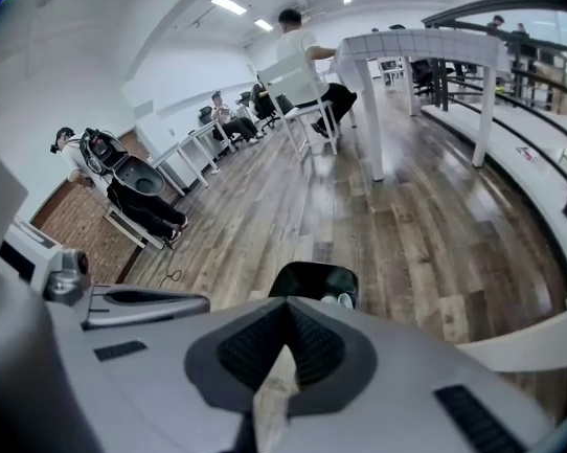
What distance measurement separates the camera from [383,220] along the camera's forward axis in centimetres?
67.6

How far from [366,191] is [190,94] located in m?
3.70

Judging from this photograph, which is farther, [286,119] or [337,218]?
[286,119]

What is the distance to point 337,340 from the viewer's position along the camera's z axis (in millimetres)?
58

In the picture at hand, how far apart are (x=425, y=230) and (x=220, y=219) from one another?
143.0 centimetres

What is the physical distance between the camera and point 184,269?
1112 millimetres

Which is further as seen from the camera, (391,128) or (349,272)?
(391,128)

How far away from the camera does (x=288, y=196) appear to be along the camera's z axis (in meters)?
1.13

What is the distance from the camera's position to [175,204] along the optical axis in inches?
95.07

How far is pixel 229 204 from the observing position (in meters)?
1.46

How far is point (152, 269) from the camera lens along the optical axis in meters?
1.37

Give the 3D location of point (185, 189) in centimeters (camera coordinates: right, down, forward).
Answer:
(-172.2, -62.7, 249.2)

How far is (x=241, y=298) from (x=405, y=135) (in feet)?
5.61

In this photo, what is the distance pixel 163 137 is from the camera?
6.463 ft

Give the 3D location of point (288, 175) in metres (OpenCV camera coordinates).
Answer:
(0.040, -0.449, 1.341)

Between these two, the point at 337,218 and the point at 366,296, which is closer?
the point at 366,296

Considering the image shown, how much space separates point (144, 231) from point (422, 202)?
7.627ft

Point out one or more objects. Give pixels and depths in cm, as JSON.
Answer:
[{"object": "bin", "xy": [316, 279], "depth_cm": 48.4}]
